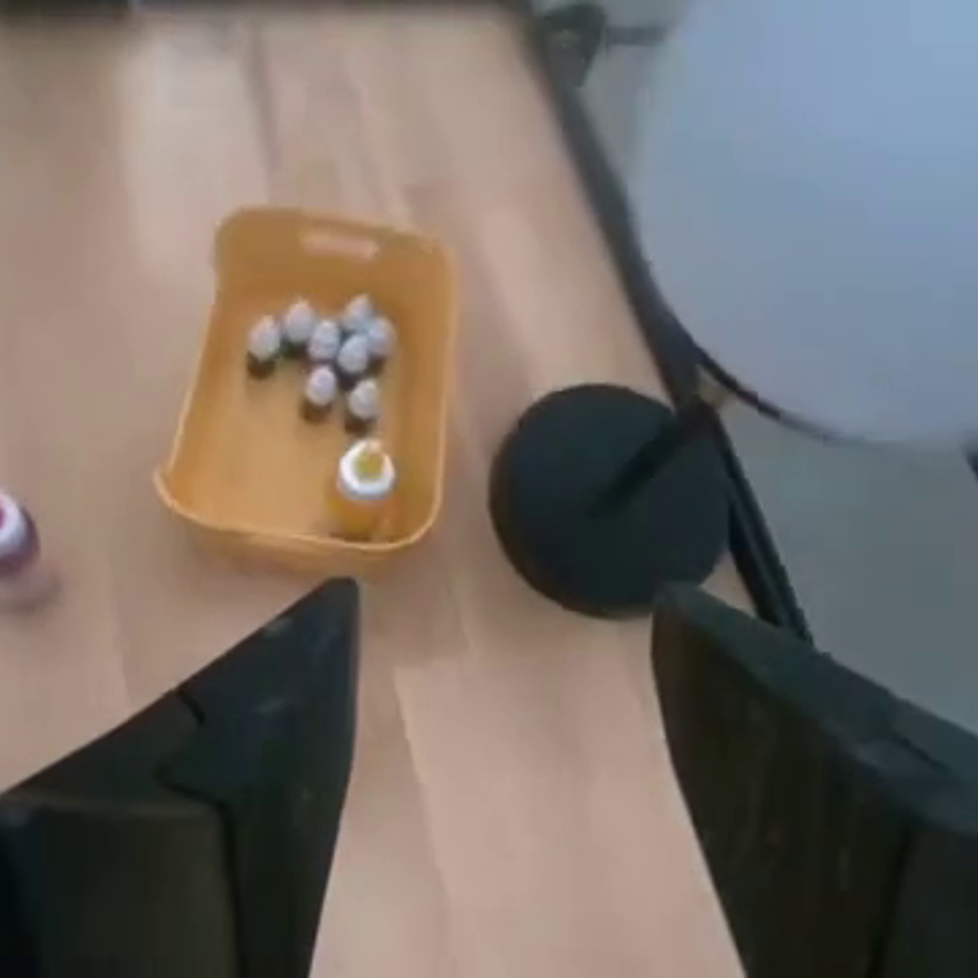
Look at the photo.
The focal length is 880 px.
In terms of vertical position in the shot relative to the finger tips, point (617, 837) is further down.
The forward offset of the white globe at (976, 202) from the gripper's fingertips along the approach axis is 167 millimetres.
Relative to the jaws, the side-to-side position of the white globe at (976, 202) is 146 millimetres right.
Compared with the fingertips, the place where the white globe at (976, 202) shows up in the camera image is higher.
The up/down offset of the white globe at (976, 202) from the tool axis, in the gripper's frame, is 44 millimetres up.
